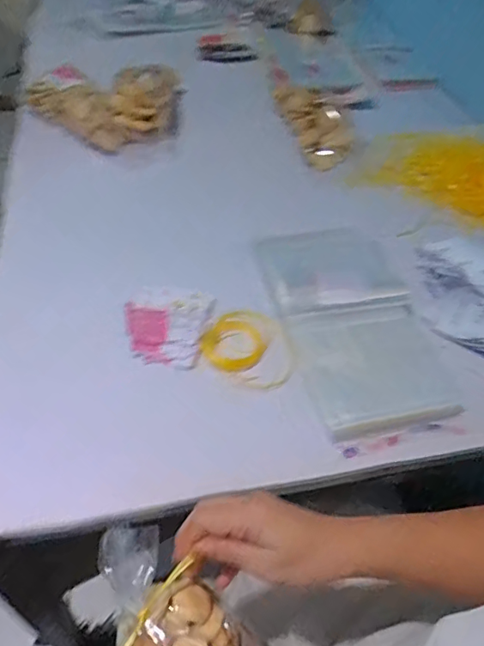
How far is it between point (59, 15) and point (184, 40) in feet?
1.621

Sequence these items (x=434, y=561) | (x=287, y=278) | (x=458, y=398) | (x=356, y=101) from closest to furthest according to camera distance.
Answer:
(x=434, y=561)
(x=458, y=398)
(x=287, y=278)
(x=356, y=101)

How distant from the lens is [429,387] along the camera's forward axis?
0.553 m

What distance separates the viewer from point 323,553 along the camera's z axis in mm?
355

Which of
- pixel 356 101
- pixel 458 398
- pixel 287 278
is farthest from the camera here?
pixel 356 101

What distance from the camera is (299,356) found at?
56.3cm

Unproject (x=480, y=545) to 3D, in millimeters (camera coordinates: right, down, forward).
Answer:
(169, 158, 350)

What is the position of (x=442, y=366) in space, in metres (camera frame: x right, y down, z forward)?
(0.234, 0.051, 0.578)

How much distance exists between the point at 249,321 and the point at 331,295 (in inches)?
4.54

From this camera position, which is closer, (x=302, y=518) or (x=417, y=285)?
(x=302, y=518)

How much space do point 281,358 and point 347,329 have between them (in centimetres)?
9.6

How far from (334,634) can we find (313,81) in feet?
3.842

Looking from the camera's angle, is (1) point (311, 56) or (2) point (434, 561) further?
(1) point (311, 56)

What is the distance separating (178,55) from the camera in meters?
1.257

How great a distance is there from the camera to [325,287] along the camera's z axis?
0.626 metres

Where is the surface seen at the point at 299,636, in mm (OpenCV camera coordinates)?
(61, 329, 520)

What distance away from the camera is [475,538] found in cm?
35.5

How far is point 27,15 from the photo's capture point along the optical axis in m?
1.480

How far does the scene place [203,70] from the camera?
1.203 metres

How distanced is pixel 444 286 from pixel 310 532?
41.2 cm

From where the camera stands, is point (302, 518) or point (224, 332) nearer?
point (302, 518)

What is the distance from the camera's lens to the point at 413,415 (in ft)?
1.720

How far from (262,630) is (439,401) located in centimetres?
30.9
